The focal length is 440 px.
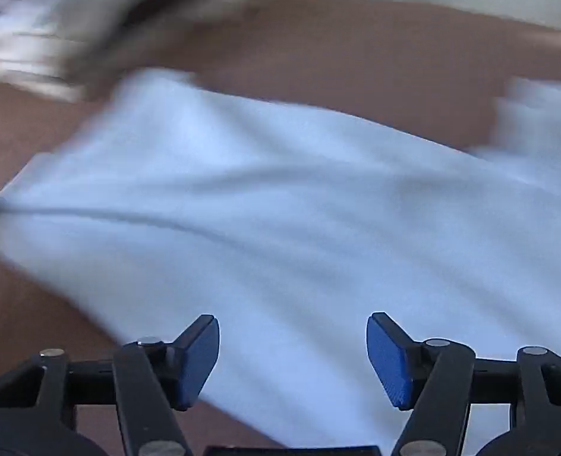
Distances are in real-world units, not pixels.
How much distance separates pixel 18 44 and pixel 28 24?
33 millimetres

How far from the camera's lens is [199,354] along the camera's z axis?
0.370 ft

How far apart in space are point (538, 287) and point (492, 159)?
0.137 metres

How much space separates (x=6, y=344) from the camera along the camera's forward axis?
0.271 m

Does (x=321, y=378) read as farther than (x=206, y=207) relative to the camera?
No

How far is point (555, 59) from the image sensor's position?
44.7 centimetres

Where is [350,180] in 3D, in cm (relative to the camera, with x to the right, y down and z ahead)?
(5.0, -3.4, 31.6)

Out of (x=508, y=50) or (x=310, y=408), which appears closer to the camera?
(x=310, y=408)

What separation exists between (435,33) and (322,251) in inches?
16.60

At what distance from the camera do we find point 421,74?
1.483ft

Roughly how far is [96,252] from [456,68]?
0.419 m

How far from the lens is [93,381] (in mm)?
85

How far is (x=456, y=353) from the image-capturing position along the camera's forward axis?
0.294 feet

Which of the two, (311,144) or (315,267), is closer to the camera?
(315,267)

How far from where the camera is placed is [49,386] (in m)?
0.074

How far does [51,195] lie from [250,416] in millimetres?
270

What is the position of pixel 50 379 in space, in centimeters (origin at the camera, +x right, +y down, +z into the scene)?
(-4.6, 3.0, 7.7)

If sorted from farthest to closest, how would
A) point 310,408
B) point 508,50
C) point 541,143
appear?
point 508,50, point 541,143, point 310,408

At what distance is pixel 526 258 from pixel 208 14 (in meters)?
0.561

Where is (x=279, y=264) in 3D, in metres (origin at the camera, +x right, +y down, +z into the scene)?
(-0.001, 0.022, 0.272)

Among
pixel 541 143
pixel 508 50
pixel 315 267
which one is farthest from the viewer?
pixel 508 50

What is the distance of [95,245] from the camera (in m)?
0.304

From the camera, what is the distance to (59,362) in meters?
0.084
